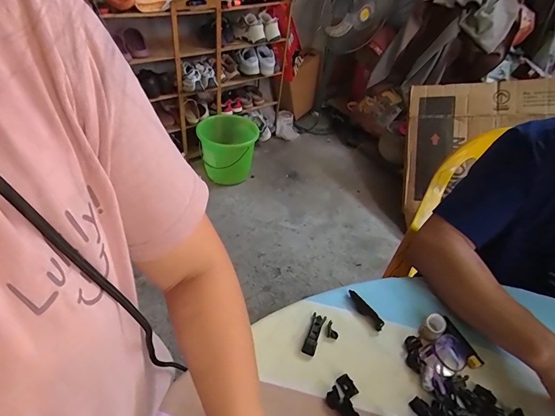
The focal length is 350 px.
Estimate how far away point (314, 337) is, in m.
0.503
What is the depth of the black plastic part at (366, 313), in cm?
54.7
